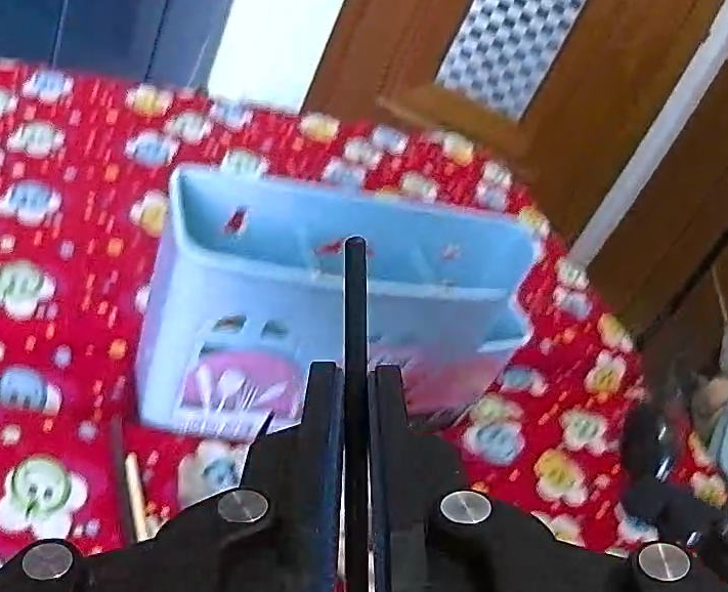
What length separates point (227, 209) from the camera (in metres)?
0.283

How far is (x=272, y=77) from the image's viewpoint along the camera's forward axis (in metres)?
1.696

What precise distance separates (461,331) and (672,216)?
4.054 ft

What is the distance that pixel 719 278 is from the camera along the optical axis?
918 mm

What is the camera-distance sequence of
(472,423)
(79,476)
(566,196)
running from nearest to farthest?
(79,476) < (472,423) < (566,196)

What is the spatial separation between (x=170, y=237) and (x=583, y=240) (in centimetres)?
166.2

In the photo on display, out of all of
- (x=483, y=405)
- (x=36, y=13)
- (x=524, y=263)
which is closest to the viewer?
(x=524, y=263)

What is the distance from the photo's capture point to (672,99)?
4.807ft

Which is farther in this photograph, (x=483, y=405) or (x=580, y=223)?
(x=580, y=223)

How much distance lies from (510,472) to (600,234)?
4.740 ft

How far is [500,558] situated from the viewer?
7.0cm

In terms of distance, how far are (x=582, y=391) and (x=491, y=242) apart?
17.2 centimetres

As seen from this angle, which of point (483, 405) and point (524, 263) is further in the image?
point (483, 405)

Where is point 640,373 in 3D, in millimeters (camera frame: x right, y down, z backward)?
(234, 70, -501)

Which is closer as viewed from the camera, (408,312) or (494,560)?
(494,560)

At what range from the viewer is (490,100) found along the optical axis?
160.2 cm

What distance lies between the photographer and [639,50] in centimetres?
141.7

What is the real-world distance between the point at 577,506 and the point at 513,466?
0.156 ft

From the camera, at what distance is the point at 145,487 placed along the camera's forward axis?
263mm

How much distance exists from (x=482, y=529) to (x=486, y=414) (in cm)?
33.7

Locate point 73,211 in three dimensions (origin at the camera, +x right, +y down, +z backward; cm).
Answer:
(-18.2, -4.9, -36.4)

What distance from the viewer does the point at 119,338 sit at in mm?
323

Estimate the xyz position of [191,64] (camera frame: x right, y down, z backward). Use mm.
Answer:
(-460, -608, -1558)
